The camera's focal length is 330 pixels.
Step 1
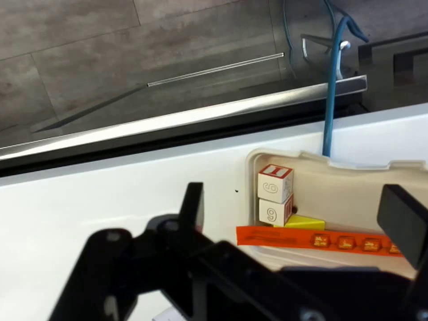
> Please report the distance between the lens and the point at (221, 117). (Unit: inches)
Roughly 16.7 inches
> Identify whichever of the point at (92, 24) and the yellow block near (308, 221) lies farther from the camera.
The point at (92, 24)
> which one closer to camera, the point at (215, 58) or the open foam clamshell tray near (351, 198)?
The open foam clamshell tray near (351, 198)
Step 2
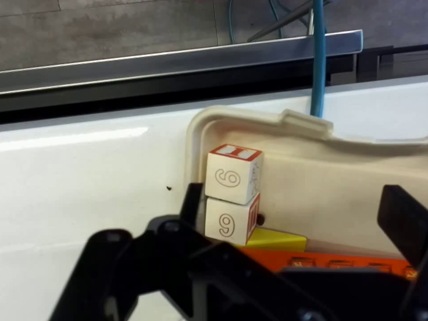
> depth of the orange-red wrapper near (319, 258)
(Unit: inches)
Roughly 8.8 inches
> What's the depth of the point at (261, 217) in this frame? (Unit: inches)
Roughly 9.4 inches
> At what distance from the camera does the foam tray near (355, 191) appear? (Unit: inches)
Roughly 8.7 inches
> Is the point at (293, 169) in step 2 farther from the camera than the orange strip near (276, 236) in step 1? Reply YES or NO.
NO
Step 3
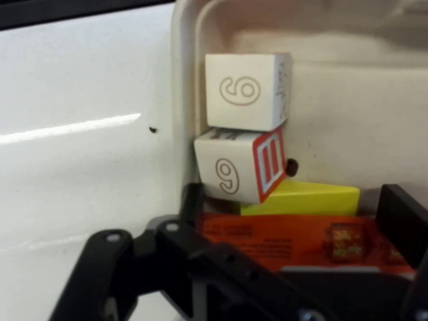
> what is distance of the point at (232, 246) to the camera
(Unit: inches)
Roughly 3.8 inches
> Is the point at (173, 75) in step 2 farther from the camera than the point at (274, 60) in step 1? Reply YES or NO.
NO
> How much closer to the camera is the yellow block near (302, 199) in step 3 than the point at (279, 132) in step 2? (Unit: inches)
2.6 inches
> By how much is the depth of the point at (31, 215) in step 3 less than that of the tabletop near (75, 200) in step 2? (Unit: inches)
2.7 inches
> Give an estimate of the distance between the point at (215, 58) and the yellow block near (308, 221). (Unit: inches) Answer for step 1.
Roughly 37.0 inches
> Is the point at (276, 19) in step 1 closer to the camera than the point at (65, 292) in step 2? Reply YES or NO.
NO
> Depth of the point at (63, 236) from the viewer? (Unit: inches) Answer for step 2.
Roughly 10.3 inches
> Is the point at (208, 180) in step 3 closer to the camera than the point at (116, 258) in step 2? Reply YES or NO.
NO
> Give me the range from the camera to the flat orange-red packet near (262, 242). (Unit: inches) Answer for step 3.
Roughly 6.0 inches
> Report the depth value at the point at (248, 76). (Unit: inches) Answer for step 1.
Roughly 41.7 inches
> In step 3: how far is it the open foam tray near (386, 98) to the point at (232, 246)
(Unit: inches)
Roughly 4.2 inches
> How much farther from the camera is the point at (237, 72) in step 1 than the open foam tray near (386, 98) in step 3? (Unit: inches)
36.9 inches
